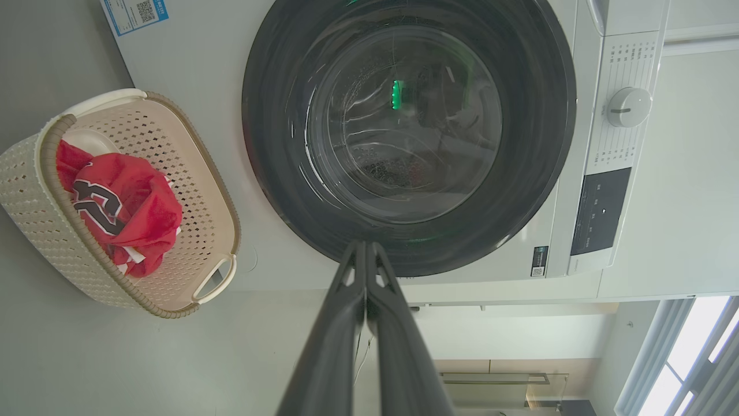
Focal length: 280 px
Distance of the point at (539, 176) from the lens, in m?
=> approximately 0.350 metres
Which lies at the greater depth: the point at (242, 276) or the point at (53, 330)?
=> the point at (242, 276)
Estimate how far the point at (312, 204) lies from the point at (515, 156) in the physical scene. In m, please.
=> approximately 0.304 metres
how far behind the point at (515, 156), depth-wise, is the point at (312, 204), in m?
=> approximately 0.109 metres
